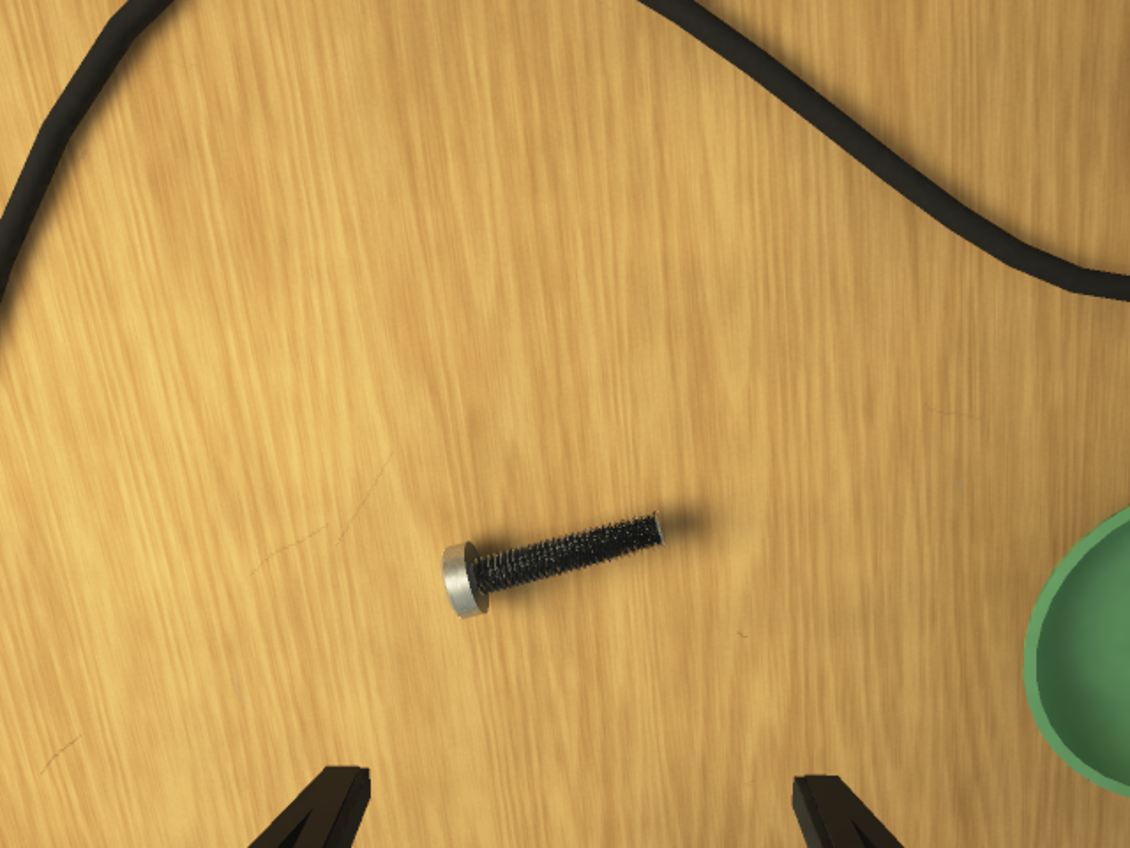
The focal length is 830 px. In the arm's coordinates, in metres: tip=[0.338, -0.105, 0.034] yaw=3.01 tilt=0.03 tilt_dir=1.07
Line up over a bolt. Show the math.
Bolt: pixel (537, 560)
Where the gripper would land: (587, 514)
Gap right in the image ≈ -0.012 m
Gap up in the image ≈ -0.008 m
Image right, in the arm's axes = (cos(yaw), sin(yaw)) = (cos(3.01), sin(3.01)) = (-0.991, 0.131)
Image up, in the arm's axes = (-sin(yaw), cos(yaw)) = (-0.131, -0.991)
Move = gap right * image right + gap up * image up = -0.012 * (-0.991, 0.131) + (-0.008) * (-0.131, -0.991) = (0.013, 0.006) m
Goal = tip + move = (0.338, -0.105) + (0.013, 0.006) = (0.351, -0.099) m
Length of the move = sqrt(0.013^2 + 0.006^2) = 0.014 m
Lined up before moving (within 0.02 m)? 0.014 < 0.02, so yes
